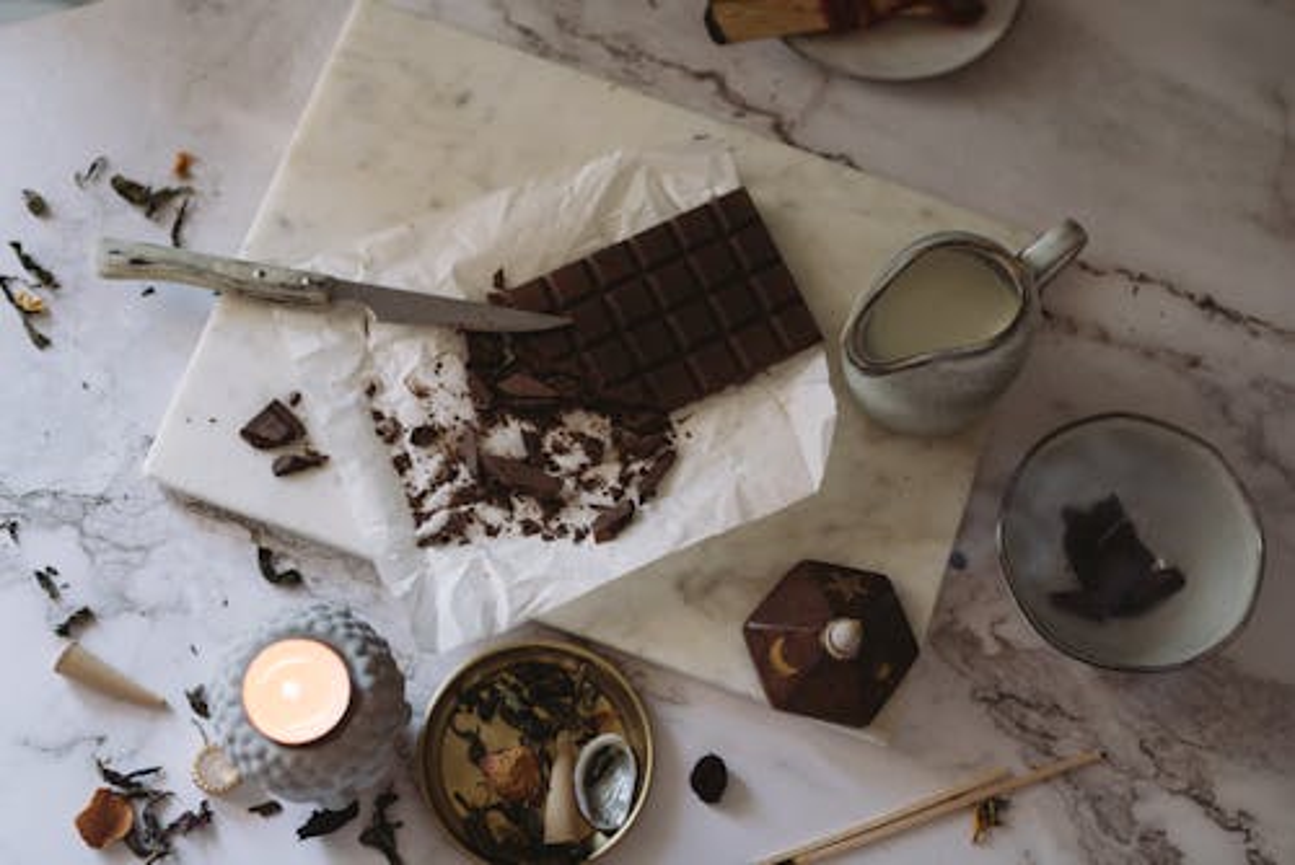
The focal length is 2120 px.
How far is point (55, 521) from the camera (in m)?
0.955
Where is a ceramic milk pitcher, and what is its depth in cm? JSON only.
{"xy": [949, 327], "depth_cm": 92.0}
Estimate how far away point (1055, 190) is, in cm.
99.8
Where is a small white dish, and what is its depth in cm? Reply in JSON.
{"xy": [1161, 519], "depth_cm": 94.7}
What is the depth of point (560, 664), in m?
0.933
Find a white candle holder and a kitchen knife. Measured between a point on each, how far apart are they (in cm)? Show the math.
White candle holder: at (337, 747), depth: about 86.8 cm
Kitchen knife: at (304, 286), depth: about 94.0 cm
Gap in the image plane: about 19.6 cm
Depth gap = 94.0 - 86.8 = 7.2 cm
Distance = sqrt(gap in the image plane^2 + depth gap^2) = sqrt(19.6^2 + 7.2^2) = 20.9 cm
